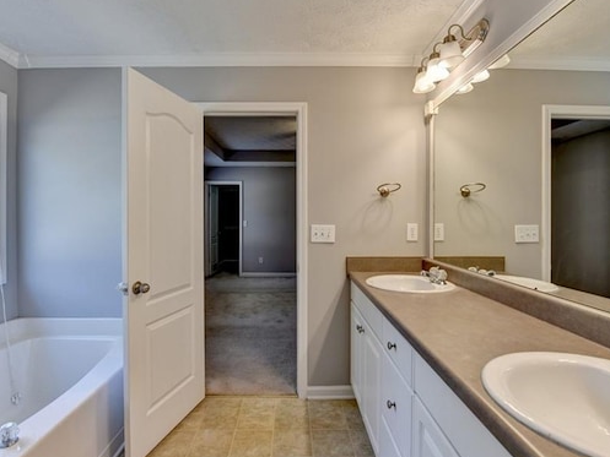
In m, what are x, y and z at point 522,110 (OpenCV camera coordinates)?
(0.97, -0.53, 1.35)

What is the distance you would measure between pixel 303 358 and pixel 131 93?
1876 mm

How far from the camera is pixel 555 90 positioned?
117 centimetres

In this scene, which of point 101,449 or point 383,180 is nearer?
point 101,449

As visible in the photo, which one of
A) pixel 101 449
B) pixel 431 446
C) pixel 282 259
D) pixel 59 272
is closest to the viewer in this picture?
pixel 431 446

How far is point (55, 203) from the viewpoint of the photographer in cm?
220

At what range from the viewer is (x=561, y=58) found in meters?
1.12

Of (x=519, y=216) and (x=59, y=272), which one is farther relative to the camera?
(x=59, y=272)

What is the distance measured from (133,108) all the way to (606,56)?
1.93 meters

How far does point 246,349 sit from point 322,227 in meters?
1.59

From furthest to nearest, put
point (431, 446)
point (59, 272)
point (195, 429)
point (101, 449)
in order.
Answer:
point (59, 272), point (195, 429), point (101, 449), point (431, 446)

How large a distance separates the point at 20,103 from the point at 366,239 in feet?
8.49

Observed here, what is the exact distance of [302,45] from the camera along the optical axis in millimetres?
1966

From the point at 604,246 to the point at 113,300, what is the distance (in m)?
2.69

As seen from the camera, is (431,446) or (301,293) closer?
(431,446)

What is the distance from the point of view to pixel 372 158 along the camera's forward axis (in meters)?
2.10

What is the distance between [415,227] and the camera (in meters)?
2.10

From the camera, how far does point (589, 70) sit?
104cm

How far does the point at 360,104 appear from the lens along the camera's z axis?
2096 millimetres

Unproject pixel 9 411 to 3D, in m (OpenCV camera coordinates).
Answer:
(-1.76, 1.09, 1.89)

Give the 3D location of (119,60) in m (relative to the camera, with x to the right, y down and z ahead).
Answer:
(-1.28, -1.16, 2.16)

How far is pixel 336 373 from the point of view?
2144mm

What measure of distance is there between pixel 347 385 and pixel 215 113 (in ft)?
6.89
